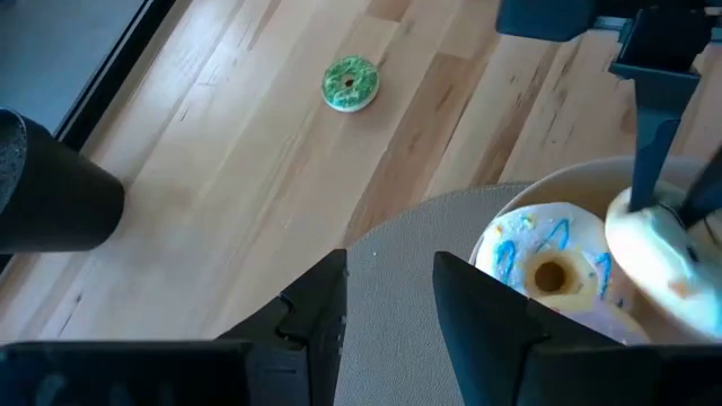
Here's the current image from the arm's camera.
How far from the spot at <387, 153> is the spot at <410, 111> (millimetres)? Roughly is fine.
40 millimetres
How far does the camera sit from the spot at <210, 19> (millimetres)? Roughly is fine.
393 millimetres
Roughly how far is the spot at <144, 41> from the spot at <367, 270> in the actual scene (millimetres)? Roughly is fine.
372 millimetres
